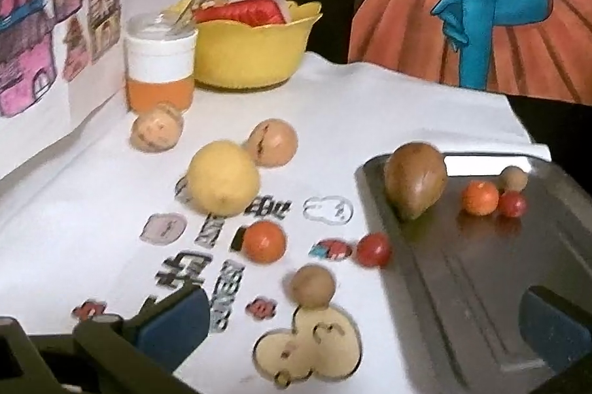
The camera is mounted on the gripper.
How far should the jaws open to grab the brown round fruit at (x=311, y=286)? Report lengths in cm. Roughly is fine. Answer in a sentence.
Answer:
It's about 3 centimetres across.
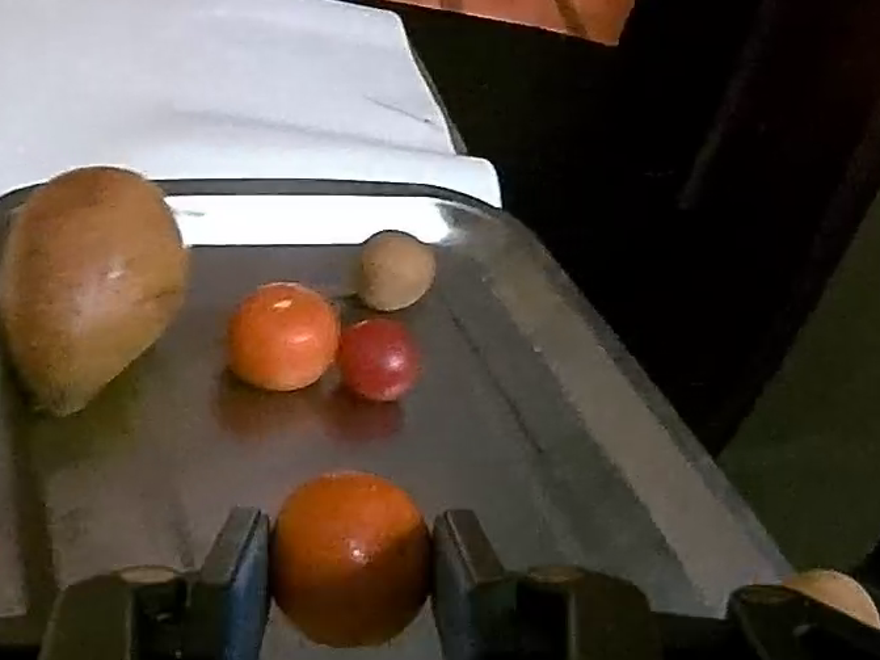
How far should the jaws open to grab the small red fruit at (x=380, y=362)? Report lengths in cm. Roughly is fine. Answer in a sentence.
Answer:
It's about 2 centimetres across.
